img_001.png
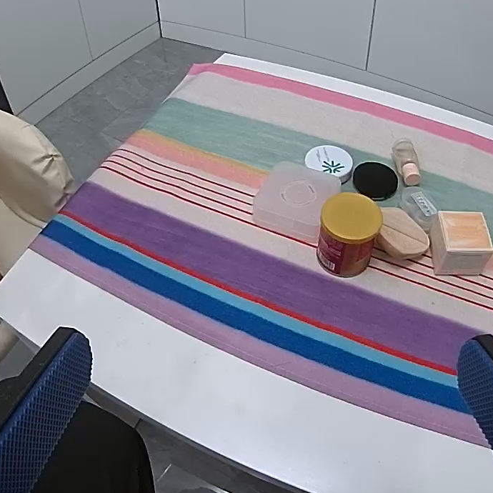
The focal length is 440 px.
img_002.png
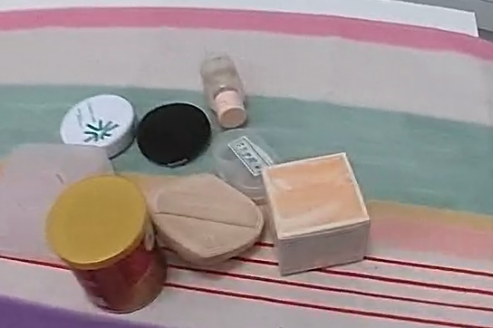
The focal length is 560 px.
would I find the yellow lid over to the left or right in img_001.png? Right.
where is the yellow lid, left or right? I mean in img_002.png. Left.
